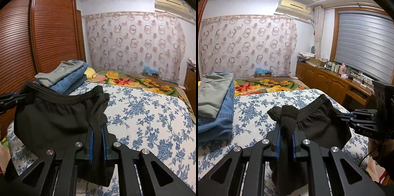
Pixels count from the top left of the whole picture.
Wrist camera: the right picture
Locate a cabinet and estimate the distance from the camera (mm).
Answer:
(326, 81), 1586 mm

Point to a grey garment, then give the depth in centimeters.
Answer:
(208, 96), 17.2 centimeters

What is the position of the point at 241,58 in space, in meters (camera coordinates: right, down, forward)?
(-1.083, -0.841, 1.548)

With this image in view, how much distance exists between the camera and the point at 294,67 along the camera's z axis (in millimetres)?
2280

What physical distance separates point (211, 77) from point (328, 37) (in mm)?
2248

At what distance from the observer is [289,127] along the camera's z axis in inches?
3.80

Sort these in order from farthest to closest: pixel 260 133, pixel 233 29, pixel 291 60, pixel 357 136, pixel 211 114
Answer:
pixel 291 60, pixel 233 29, pixel 357 136, pixel 260 133, pixel 211 114

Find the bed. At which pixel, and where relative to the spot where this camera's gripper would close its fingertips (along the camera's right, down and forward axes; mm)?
[258, 102], offset (-141, -20, 235)

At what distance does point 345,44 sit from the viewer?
1.480 meters

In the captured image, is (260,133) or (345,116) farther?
(260,133)

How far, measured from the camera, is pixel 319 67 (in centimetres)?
172.9

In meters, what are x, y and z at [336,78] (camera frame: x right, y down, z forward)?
(0.671, -0.324, 1.386)

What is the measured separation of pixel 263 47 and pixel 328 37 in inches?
57.87

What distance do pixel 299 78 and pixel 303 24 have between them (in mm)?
1427

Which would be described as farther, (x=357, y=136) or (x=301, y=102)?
(x=301, y=102)

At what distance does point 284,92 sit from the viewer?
0.483 metres

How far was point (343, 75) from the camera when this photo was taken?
1.370 metres

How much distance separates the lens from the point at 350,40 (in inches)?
53.09

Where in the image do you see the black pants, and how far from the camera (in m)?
(312, 125), 0.178 m

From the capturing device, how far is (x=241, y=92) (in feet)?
3.016

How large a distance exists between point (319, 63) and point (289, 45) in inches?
32.41
